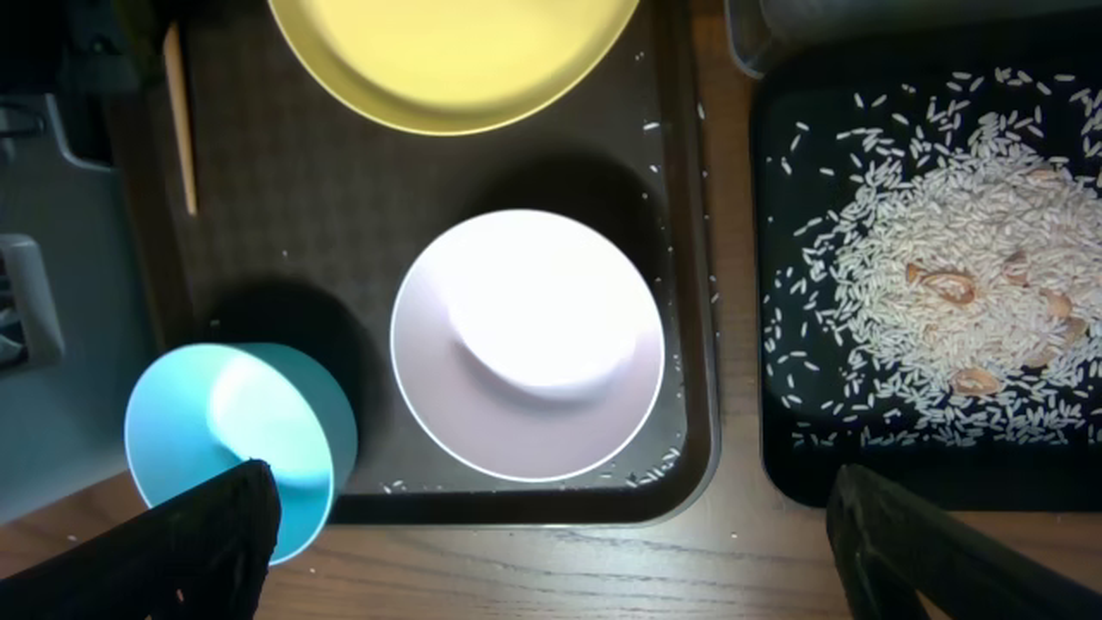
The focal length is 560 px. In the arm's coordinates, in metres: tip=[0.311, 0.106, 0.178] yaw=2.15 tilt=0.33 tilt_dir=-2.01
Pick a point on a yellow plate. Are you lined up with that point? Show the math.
Yellow plate: at (445, 68)
Going straight down, the gripper lands at: (613, 327)
Offset right in the image ≈ -0.083 m
Offset up in the image ≈ 0.123 m
Image right, in the arm's axes = (cos(yaw), sin(yaw)) = (cos(2.15), sin(2.15)) = (-0.547, 0.837)
Image up, in the arm's axes = (-sin(yaw), cos(yaw)) = (-0.837, -0.547)
Move = offset right × image right + offset up × image up = -0.083 × (-0.547, 0.837) + 0.123 × (-0.837, -0.547) = (-0.058, -0.137) m
Target = tip + move = (0.311, 0.106) + (-0.058, -0.137) = (0.253, -0.031) m
Distance to move = √((-0.058)² + (-0.137)²) = 0.149 m
Lined up (within 0.02 m)? 0.149 ≥ 0.02, so no
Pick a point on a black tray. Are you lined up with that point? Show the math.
Black tray: at (331, 190)
Going straight down, the gripper lands at: (613, 327)
Offset right in the image ≈ -0.148 m
Offset up in the image ≈ 0.066 m
Image right, in the arm's axes = (cos(yaw), sin(yaw)) = (cos(2.15), sin(2.15)) = (-0.547, 0.837)
Image up, in the arm's axes = (-sin(yaw), cos(yaw)) = (-0.837, -0.547)
Move = offset right × image right + offset up × image up = -0.148 × (-0.547, 0.837) + 0.066 × (-0.837, -0.547) = (0.026, -0.160) m
Target = tip + move = (0.311, 0.106) + (0.026, -0.160) = (0.337, -0.054) m
Distance to move = √(0.026² + (-0.160)²) = 0.162 m
Lined up (within 0.02 m)? 0.162 ≥ 0.02, so no
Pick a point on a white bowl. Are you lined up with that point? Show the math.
White bowl: at (529, 347)
Going straight down, the gripper lands at: (613, 327)
Offset right in the image ≈ -0.042 m
Offset up in the image ≈ -0.012 m
Image right, in the arm's axes = (cos(yaw), sin(yaw)) = (cos(2.15), sin(2.15)) = (-0.547, 0.837)
Image up, in the arm's axes = (-sin(yaw), cos(yaw)) = (-0.837, -0.547)
Move = offset right × image right + offset up × image up = -0.042 × (-0.547, 0.837) + (-0.012) × (-0.837, -0.547) = (0.033, -0.029) m
Target = tip + move = (0.311, 0.106) + (0.033, -0.029) = (0.344, 0.077) m
Distance to move = √(0.033² + (-0.029)²) = 0.044 m
Lined up (within 0.02 m)? 0.044 ≥ 0.02, so no
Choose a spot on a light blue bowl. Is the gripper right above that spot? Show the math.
Light blue bowl: at (178, 457)
Going straight down, the gripper lands at: (613, 327)
Offset right in the image ≈ -0.238 m
Offset up in the image ≈ -0.081 m
Image right, in the arm's axes = (cos(yaw), sin(yaw)) = (cos(2.15), sin(2.15)) = (-0.547, 0.837)
Image up, in the arm's axes = (-sin(yaw), cos(yaw)) = (-0.837, -0.547)
Move = offset right × image right + offset up × image up = -0.238 × (-0.547, 0.837) + (-0.081) × (-0.837, -0.547) = (0.198, -0.155) m
Target = tip + move = (0.311, 0.106) + (0.198, -0.155) = (0.509, -0.049) m
Distance to move = √(0.198² + (-0.155)²) = 0.251 m
Lined up (within 0.02 m)? 0.251 ≥ 0.02, so no
